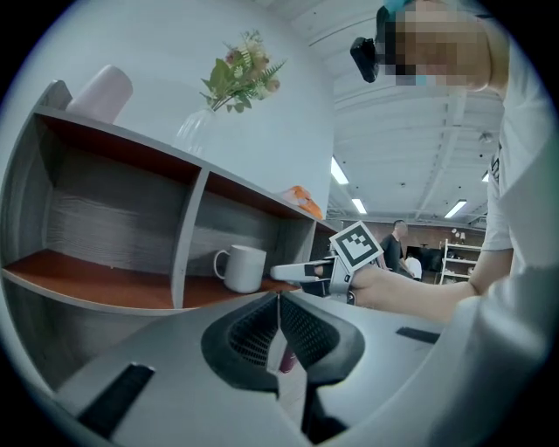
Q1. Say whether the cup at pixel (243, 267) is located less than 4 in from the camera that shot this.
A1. no

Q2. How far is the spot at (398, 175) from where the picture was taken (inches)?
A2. 84.5 in

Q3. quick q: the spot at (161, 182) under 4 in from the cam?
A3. no

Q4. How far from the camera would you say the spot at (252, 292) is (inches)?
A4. 10.5 in

